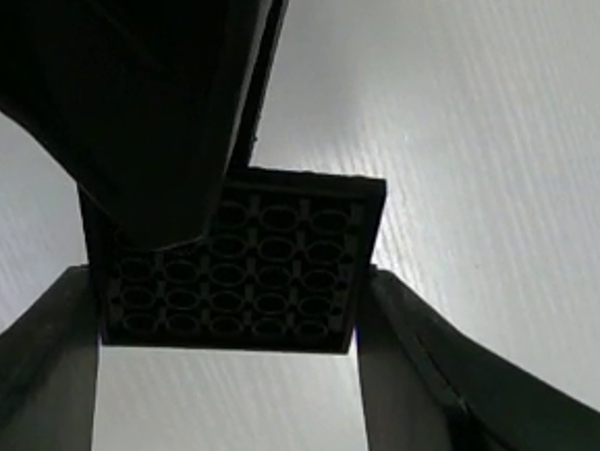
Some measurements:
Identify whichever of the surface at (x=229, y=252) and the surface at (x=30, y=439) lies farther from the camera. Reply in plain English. The surface at (x=229, y=252) is farther.
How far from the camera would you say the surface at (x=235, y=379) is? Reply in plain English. Looks like 30.9 cm.
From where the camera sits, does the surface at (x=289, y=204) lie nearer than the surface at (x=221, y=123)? No
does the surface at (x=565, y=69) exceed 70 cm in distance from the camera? No
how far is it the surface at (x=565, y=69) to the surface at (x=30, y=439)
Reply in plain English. The distance is about 23.9 cm.
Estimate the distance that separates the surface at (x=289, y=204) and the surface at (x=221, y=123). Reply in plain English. Roughly 2.8 cm.
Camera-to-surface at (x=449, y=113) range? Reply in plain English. Estimated at 28.3 cm.
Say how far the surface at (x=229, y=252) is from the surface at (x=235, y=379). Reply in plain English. About 18.5 cm, straight-line.
